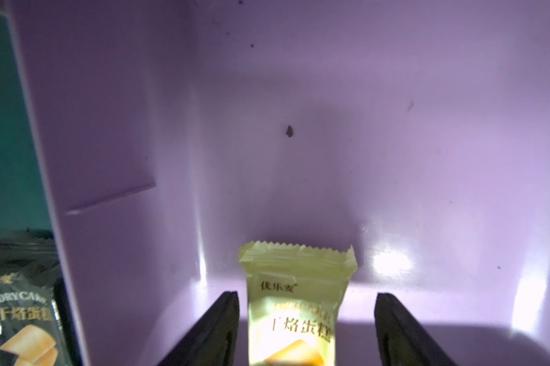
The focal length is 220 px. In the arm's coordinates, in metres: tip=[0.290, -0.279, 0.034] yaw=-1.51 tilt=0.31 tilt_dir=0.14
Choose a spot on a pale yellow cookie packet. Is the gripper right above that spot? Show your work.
Pale yellow cookie packet: at (295, 298)
Spot straight below the gripper: (308, 302)
Offset right in the picture ≈ -0.006 m
Offset up in the picture ≈ 0.001 m
Picture right, in the arm's axes = (cos(yaw), sin(yaw)) = (cos(-1.51), sin(-1.51)) = (0.061, -0.998)
Picture up, in the arm's axes = (-sin(yaw), cos(yaw)) = (0.998, 0.061)
Move = offset right · picture right + offset up · picture up = -0.006 · (0.061, -0.998) + 0.001 · (0.998, 0.061) = (0.001, 0.006) m
Goal = tip + move = (0.290, -0.279) + (0.001, 0.006) = (0.291, -0.273) m
Length of the move = √(0.001² + 0.006²) = 0.006 m
Lined up (within 0.02 m)? 0.006 < 0.02, so yes
